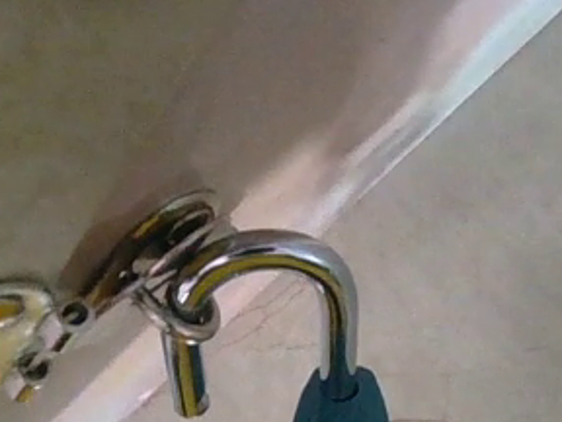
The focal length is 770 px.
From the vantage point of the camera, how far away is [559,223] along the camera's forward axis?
0.107 m

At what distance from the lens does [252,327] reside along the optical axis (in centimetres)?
15.3

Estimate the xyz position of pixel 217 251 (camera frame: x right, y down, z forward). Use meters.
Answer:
(-0.006, 0.004, 0.080)

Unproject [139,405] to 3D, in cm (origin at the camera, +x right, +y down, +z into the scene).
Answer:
(-3.4, 4.7, 18.4)

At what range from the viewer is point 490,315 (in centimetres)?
11.8

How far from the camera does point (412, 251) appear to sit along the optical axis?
4.90 inches

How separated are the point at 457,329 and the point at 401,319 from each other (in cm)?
1.1

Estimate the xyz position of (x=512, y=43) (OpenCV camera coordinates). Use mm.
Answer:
(31, -22, 105)

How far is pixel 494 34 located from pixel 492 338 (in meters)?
0.046

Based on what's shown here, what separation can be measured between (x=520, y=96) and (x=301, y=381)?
7.0 centimetres

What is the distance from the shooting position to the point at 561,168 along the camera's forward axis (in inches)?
4.16

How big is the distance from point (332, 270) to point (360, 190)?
0.048 metres

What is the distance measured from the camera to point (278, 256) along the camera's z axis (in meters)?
0.078

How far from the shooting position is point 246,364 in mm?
158

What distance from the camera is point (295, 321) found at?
14.5 centimetres

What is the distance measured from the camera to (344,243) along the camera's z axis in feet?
0.438
